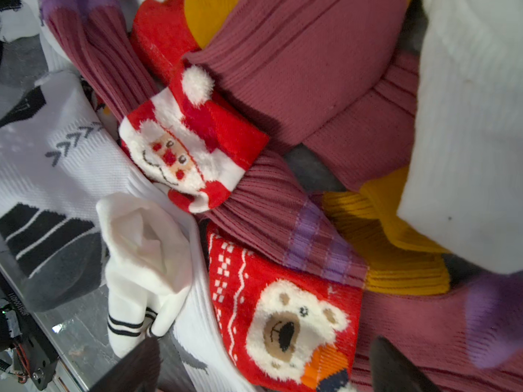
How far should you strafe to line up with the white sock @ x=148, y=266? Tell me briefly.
Close to 6.6 centimetres to the left.

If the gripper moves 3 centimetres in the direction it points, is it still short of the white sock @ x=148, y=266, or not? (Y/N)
Y

